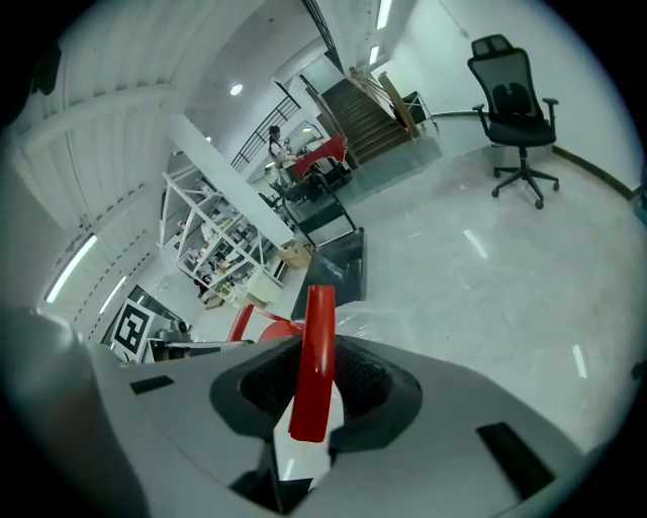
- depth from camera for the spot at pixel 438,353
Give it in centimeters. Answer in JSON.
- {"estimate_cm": 56.7}
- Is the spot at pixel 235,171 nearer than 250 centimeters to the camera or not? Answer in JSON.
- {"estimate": true}
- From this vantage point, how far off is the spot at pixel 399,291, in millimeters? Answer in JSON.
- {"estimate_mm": 945}
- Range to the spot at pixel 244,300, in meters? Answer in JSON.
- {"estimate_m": 1.873}
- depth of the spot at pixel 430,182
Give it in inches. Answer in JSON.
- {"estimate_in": 47.9}
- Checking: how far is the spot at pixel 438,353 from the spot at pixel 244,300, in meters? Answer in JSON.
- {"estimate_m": 2.055}
